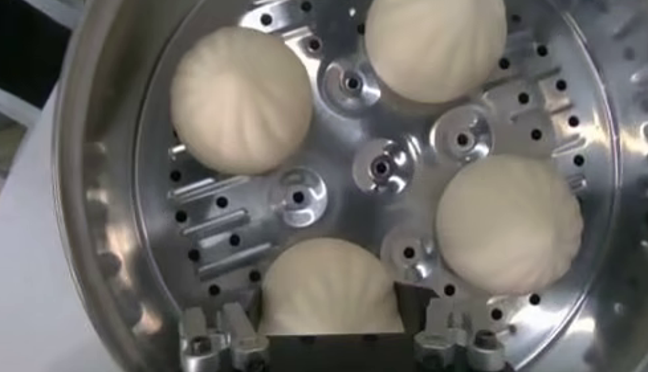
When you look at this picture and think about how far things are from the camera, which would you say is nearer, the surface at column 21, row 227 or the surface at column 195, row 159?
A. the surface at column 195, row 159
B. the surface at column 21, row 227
A
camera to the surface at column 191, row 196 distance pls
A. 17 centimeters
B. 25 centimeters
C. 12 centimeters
B
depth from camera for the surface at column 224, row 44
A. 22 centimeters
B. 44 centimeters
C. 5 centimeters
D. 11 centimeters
A
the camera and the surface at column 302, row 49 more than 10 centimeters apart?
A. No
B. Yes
B
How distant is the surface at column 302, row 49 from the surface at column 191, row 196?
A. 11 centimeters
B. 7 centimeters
A
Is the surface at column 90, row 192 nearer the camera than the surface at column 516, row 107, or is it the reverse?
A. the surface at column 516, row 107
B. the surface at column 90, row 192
B
